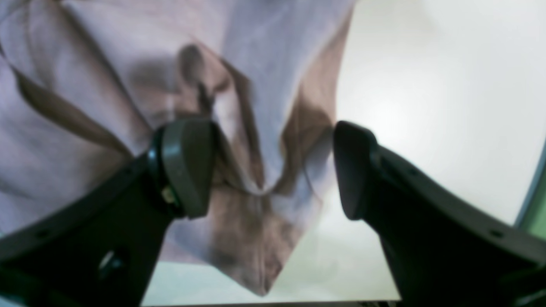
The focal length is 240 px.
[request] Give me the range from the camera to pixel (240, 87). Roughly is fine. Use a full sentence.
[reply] The range from the camera to pixel (240, 87) is 10 cm.
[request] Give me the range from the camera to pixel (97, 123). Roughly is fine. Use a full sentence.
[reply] The range from the camera to pixel (97, 123) is 10 cm.
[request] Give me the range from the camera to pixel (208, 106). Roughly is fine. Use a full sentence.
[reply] The range from the camera to pixel (208, 106) is 10 cm.
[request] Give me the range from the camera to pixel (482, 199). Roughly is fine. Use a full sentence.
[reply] The range from the camera to pixel (482, 199) is 14 cm.
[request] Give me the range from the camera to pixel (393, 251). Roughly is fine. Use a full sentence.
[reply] The range from the camera to pixel (393, 251) is 7 cm.
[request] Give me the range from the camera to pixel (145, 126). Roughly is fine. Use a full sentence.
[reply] The range from the camera to pixel (145, 126) is 10 cm.
